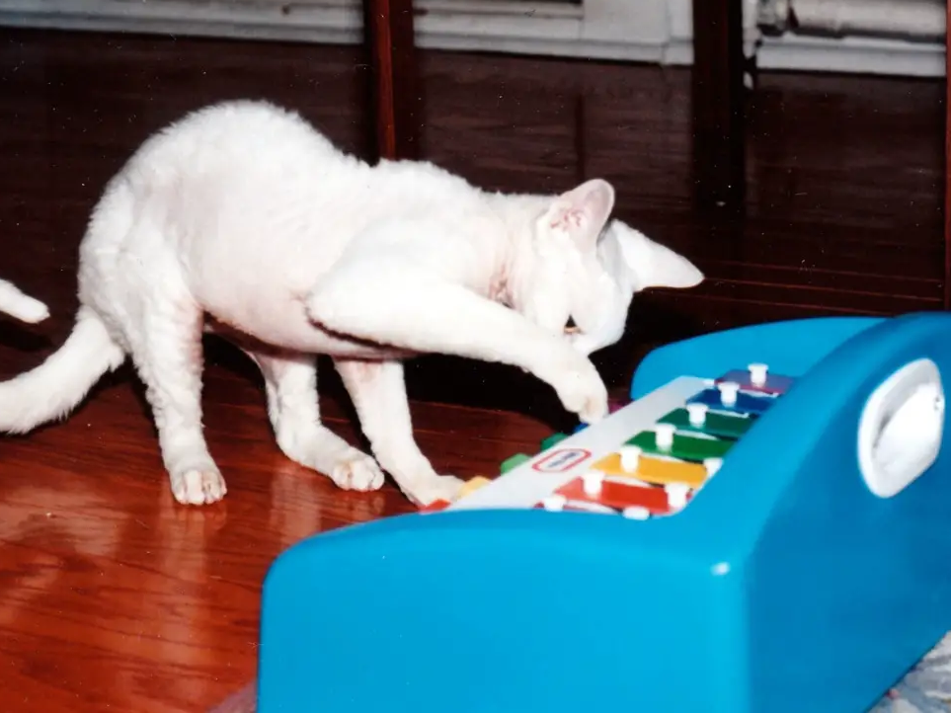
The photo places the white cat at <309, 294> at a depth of 1.8 m.
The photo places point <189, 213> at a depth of 1.9 m.
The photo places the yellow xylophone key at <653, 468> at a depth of 1.5 m.
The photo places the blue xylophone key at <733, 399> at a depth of 1.7 m.
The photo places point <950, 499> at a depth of 1.6 m.
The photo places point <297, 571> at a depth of 1.5 m.
